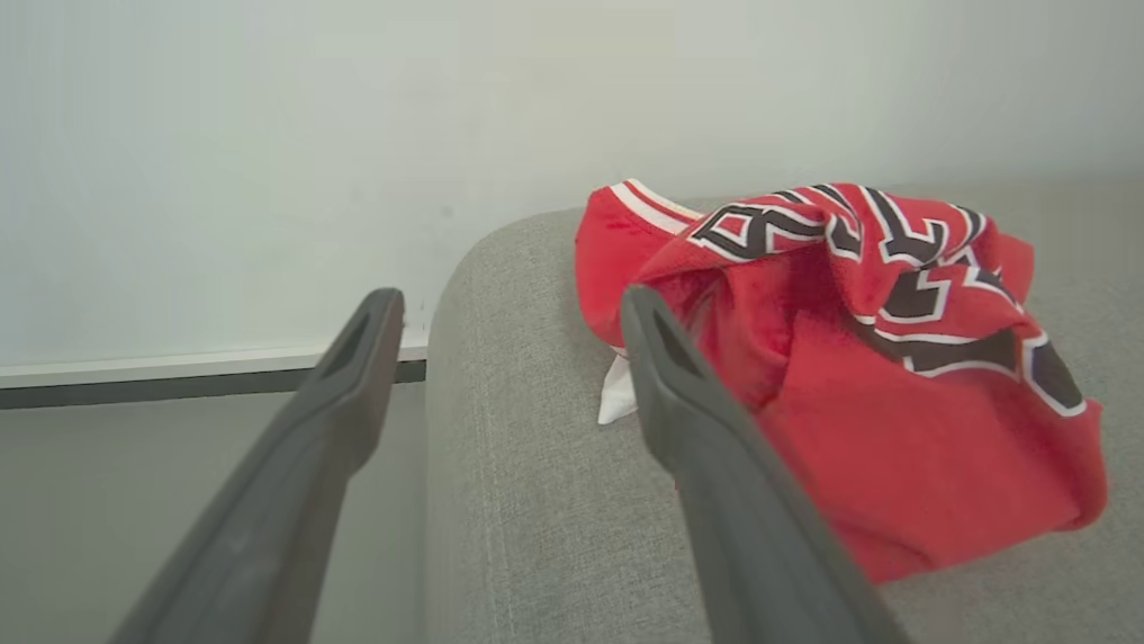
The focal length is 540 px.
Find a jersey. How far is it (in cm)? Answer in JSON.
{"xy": [879, 347], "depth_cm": 16.8}
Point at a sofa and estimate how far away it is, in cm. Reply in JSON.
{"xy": [531, 472], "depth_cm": 25.4}
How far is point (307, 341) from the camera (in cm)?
64.7
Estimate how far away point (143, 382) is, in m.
0.662
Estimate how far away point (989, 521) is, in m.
0.160
